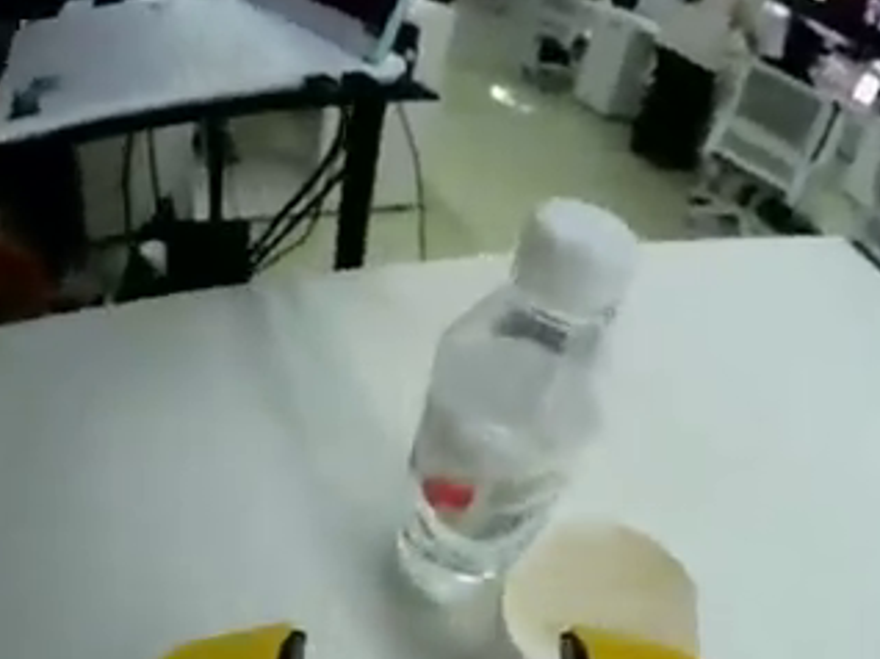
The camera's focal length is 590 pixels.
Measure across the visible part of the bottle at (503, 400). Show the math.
Real span ≈ 5.6 cm
Edges: (430, 382), (597, 424)
Span in the image = √((597 − 430)² + (424 − 382)²) = 172 px
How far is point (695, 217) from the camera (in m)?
2.57
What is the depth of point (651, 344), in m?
0.43
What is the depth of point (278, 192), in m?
1.94
